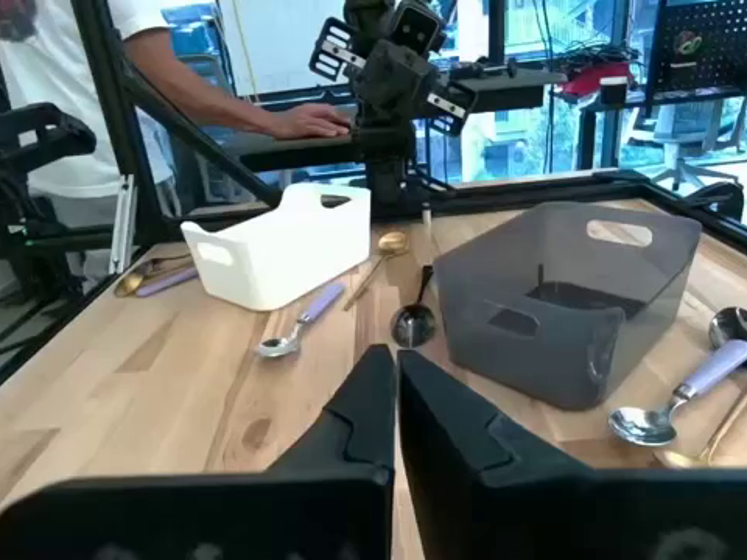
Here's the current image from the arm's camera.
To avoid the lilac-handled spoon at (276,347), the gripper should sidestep right.
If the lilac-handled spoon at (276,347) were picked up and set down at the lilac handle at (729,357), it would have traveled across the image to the right.
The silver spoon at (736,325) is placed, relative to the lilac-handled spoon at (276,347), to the right in this shot.
